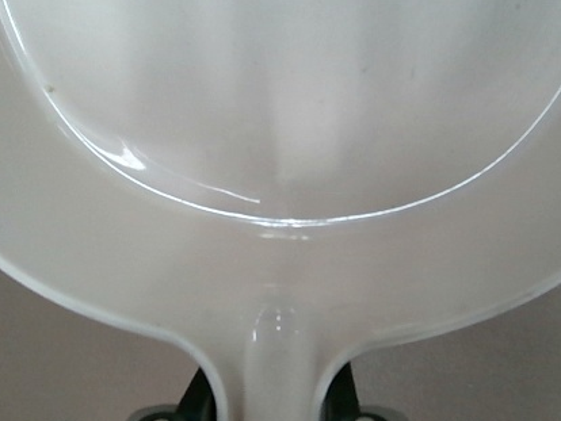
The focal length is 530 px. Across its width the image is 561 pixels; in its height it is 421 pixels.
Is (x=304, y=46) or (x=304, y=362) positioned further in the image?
(x=304, y=46)

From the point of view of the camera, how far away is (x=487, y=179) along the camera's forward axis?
6.28 inches

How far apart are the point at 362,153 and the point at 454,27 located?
4.7cm

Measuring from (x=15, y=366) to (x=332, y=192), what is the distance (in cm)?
19.1

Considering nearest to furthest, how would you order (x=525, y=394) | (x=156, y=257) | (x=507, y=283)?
(x=507, y=283) → (x=156, y=257) → (x=525, y=394)

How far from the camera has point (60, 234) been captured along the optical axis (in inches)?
5.77

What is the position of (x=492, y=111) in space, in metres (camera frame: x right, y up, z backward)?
(0.066, 0.031, -0.158)

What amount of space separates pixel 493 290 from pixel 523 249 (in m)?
0.014

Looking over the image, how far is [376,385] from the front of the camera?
0.245 metres

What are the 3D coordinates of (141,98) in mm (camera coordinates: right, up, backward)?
(-44, 36, -170)

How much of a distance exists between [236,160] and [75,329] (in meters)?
0.133

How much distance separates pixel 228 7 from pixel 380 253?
0.288ft

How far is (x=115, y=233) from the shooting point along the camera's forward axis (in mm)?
156

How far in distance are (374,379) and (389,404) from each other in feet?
0.053

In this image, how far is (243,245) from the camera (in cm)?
16.6

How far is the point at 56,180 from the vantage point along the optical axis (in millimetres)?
157

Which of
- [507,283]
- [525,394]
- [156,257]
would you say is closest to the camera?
[507,283]

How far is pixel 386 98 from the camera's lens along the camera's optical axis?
0.535 ft

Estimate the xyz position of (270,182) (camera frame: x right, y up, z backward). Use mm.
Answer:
(-3, 9, -174)

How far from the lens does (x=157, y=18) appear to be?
6.38 inches

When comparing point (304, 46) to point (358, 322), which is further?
point (304, 46)

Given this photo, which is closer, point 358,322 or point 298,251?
point 358,322

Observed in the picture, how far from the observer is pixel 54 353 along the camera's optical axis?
257 millimetres
